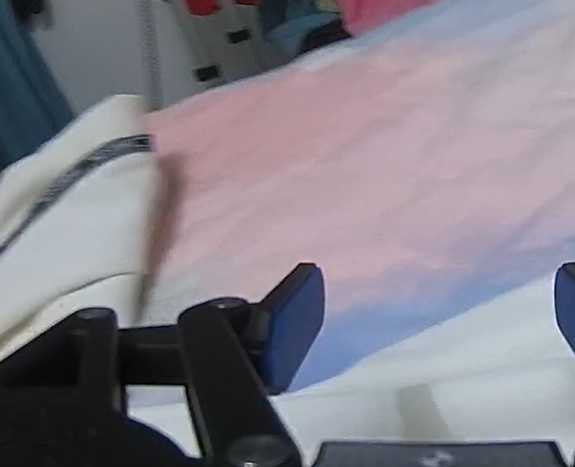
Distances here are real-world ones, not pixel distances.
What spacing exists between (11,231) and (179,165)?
175 mm

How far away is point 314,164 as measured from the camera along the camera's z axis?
47.4cm

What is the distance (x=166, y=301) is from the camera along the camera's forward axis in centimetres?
42.1

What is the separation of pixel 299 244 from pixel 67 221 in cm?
18.1

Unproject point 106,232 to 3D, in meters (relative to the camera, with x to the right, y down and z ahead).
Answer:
(-0.132, 0.002, 0.434)

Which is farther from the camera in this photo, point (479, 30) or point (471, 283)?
point (479, 30)

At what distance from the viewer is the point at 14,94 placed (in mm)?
1797

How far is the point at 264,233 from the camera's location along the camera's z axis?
432mm

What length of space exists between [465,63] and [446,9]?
130 millimetres

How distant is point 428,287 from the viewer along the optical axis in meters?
0.32

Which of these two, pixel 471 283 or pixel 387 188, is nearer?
pixel 471 283

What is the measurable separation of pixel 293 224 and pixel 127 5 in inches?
61.16

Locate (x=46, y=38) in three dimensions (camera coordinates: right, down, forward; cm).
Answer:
(-80.7, -58.3, 181.2)

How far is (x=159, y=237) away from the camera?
0.50m

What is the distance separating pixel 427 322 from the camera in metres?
0.30

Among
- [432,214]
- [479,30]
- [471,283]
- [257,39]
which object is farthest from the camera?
[257,39]

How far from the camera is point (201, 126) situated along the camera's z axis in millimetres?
618

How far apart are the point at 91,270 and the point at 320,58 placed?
33.3cm

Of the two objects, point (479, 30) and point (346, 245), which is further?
point (479, 30)

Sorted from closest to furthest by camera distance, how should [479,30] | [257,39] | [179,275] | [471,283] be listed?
1. [471,283]
2. [179,275]
3. [479,30]
4. [257,39]

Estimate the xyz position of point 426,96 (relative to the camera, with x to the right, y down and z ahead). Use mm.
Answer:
(110, -109, 474)

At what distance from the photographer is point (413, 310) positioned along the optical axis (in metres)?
0.32

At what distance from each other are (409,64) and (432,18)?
9.1cm
